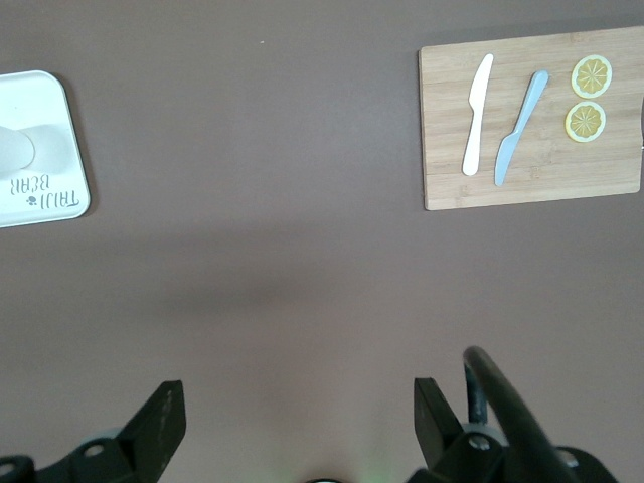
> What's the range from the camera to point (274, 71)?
57.6 centimetres
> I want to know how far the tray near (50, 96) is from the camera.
58.0 centimetres
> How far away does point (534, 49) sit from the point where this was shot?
55.3 centimetres
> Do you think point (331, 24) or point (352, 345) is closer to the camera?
point (331, 24)
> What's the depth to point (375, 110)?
58.5 centimetres
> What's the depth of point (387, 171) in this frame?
60.2 centimetres
